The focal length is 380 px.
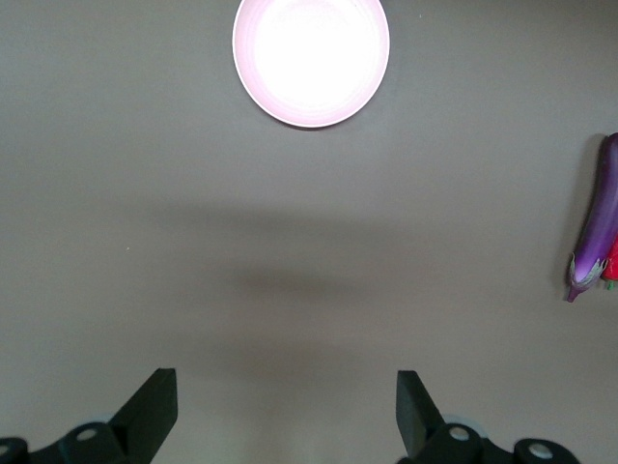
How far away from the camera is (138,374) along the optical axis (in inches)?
23.28

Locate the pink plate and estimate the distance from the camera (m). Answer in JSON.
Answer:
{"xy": [311, 58], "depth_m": 0.488}

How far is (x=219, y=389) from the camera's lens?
60.0 cm

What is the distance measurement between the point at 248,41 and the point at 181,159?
180mm

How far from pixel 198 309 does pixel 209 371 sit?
4.19 inches

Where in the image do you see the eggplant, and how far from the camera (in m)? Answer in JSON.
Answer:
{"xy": [598, 230], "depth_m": 0.535}

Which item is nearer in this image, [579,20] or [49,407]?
[579,20]

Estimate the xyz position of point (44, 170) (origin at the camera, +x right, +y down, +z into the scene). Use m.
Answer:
(-0.373, -0.091, 0.517)

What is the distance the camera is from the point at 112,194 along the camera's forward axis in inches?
20.75

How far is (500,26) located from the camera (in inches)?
19.21

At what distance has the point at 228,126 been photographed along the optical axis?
0.509 meters

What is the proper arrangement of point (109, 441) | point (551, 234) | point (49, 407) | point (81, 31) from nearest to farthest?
point (109, 441), point (81, 31), point (551, 234), point (49, 407)

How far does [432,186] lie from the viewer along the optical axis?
0.533m

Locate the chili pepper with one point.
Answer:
(611,275)

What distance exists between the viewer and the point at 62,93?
49.5 cm

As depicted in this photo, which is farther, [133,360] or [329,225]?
[133,360]

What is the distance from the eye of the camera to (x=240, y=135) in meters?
0.512

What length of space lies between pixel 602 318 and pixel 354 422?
1.406ft

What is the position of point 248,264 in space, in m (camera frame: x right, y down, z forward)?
(-0.094, 0.042, 0.554)

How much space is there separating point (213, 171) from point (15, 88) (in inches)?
10.92
